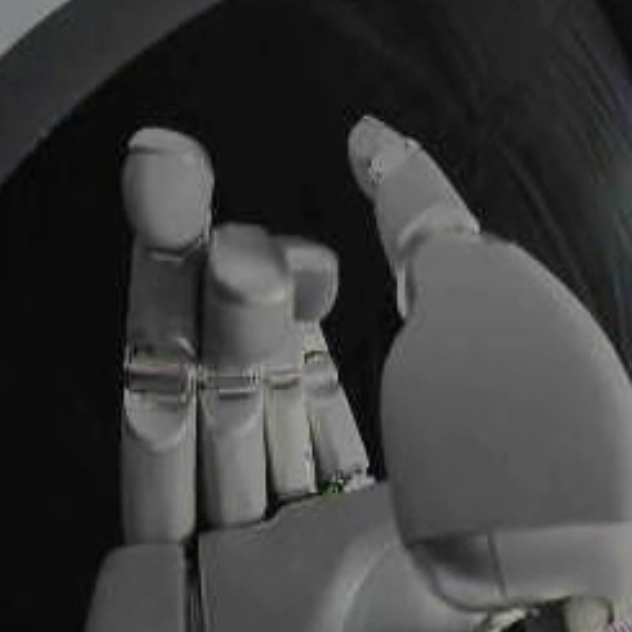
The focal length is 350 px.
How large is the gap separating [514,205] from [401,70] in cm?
46.9

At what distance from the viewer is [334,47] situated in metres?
0.729

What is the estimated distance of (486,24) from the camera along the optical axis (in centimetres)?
94.5

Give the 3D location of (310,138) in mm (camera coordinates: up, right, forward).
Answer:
(298, -16, 690)

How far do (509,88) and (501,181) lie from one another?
12.76 inches

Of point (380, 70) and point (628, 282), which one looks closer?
point (380, 70)

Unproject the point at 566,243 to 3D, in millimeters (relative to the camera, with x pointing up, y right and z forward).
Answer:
(194, 864, 987)

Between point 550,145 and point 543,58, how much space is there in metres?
0.365

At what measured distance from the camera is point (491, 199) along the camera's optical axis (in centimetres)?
87.0

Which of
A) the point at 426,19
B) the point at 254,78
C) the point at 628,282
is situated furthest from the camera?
the point at 628,282

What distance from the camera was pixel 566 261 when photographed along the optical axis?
0.978m

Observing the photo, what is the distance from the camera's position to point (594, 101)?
1184 mm

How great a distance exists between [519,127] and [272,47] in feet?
2.712

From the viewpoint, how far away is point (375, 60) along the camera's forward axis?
0.771 metres

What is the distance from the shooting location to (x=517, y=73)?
97.7 centimetres

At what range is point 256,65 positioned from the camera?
65.6 cm

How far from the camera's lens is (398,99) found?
0.787 m

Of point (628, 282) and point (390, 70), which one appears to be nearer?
point (390, 70)

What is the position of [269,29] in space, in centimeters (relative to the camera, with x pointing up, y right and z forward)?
(50.6, -12.1, 67.1)

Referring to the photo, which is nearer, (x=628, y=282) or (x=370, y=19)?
(x=370, y=19)

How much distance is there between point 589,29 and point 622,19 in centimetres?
61.1

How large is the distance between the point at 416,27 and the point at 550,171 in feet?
2.062

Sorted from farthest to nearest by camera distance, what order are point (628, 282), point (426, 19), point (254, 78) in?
1. point (628, 282)
2. point (426, 19)
3. point (254, 78)
